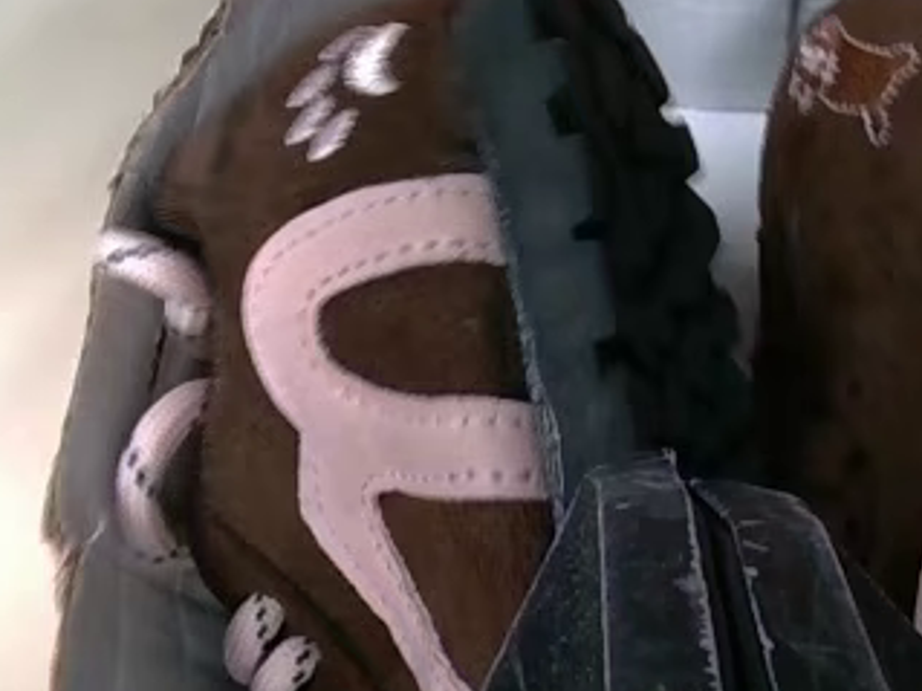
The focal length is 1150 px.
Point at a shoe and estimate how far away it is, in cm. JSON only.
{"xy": [394, 429], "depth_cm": 12.4}
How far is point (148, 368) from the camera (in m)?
0.132
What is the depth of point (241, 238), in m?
0.131
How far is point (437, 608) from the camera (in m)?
0.122
